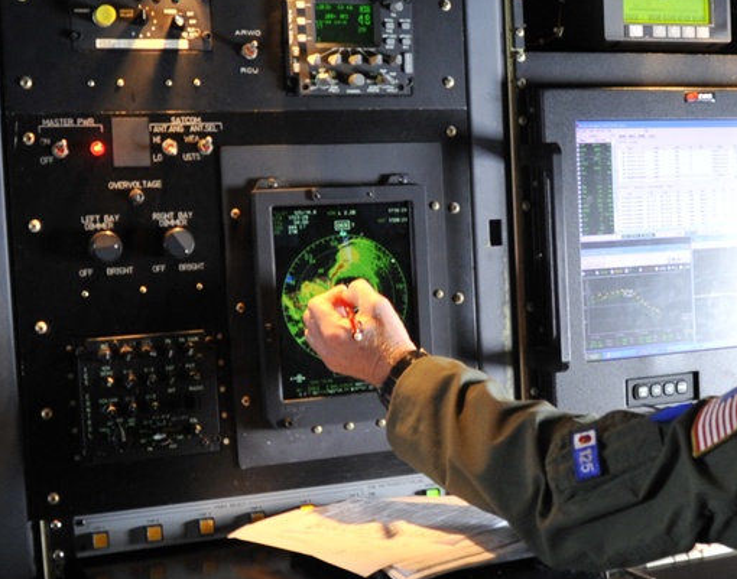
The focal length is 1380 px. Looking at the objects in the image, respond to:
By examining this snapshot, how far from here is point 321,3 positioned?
6.97ft

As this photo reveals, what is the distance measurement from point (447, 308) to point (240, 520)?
0.46 m

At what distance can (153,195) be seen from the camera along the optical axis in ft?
6.73

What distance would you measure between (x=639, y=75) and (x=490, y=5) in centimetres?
29

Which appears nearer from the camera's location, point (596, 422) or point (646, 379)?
point (596, 422)

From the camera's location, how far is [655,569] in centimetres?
212

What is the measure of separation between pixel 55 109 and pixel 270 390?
1.66 ft

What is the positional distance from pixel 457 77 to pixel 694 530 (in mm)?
992

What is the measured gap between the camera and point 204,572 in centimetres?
190

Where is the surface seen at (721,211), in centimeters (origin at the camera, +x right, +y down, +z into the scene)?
(61, -14, 236)

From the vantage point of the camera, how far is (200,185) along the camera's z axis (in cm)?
208

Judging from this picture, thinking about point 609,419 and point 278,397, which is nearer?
point 609,419

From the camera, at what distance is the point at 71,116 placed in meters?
2.01

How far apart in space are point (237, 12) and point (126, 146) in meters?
0.27

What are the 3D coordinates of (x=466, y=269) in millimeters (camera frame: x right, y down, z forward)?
(157, -33, 2228)

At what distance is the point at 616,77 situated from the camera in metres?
2.32

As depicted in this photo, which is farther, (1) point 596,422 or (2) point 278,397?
(2) point 278,397

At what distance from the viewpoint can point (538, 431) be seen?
161cm

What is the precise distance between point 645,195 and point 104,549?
3.38ft

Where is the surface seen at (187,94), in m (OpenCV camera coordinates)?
(-0.26, -0.28, 2.07)

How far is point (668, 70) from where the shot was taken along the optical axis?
7.71ft
